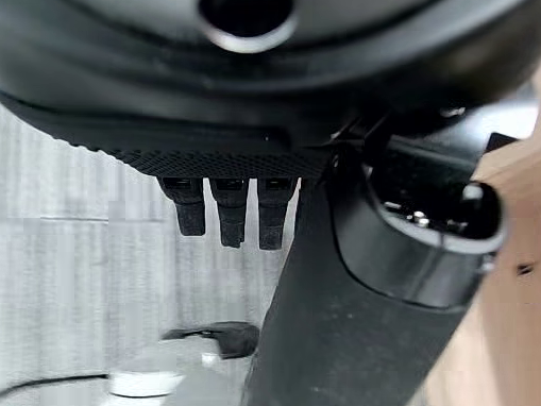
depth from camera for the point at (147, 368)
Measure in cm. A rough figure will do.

31 centimeters.

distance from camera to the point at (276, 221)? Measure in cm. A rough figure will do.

16 centimeters.

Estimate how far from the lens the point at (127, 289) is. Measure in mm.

573 millimeters.

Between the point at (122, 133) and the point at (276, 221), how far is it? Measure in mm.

106 millimeters.

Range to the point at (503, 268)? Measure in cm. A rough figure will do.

63 centimeters.

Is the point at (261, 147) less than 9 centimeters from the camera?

Yes.

